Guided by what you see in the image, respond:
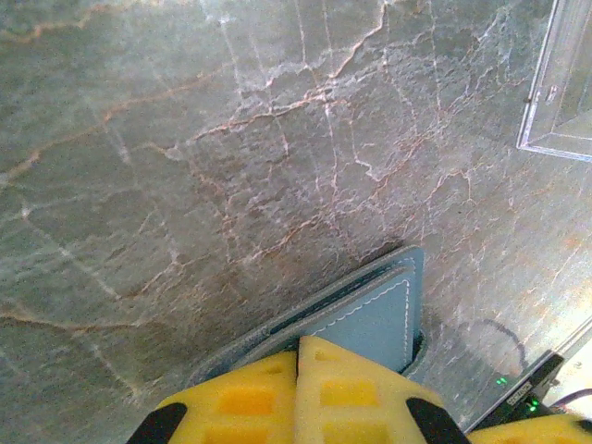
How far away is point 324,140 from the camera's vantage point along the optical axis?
0.08 meters

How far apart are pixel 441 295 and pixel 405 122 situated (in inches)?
3.55

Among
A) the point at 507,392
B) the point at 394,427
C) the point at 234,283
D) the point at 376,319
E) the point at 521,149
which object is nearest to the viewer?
the point at 394,427

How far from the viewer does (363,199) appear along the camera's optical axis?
98 millimetres

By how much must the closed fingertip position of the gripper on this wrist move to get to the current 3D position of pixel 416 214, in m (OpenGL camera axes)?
(0.039, 0.038, -0.023)

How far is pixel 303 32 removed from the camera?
0.224 feet

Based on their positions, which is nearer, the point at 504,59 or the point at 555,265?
the point at 504,59

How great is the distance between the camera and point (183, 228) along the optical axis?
0.231ft

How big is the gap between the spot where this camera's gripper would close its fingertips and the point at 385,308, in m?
0.03

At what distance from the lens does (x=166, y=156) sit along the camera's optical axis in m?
0.06

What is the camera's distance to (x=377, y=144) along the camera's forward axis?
9.3 centimetres

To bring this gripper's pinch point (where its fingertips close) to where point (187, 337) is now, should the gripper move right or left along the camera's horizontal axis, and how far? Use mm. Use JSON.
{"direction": "left", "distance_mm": 25}

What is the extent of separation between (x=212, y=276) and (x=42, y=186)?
0.04m

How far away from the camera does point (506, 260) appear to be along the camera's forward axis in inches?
7.26

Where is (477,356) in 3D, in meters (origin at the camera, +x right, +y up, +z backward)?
(0.118, -0.085, -0.228)

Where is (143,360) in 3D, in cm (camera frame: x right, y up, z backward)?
(-3.2, -3.0, -7.8)

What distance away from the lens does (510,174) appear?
14.6 cm

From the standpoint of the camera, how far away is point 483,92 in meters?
0.11

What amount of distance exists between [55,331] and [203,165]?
40 millimetres

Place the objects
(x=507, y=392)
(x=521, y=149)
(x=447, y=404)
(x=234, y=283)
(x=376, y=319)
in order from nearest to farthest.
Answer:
(x=234, y=283) → (x=376, y=319) → (x=521, y=149) → (x=447, y=404) → (x=507, y=392)

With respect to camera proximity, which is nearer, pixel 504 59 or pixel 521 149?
pixel 504 59

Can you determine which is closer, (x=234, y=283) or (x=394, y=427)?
(x=394, y=427)

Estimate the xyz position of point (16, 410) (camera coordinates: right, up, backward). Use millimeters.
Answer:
(-50, -34, -66)

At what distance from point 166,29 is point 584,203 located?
0.870 feet

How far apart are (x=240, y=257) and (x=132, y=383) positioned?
3.6 cm

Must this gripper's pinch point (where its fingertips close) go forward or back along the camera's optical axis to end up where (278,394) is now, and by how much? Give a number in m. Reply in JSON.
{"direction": "back", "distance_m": 0.026}

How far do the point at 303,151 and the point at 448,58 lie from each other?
50 mm
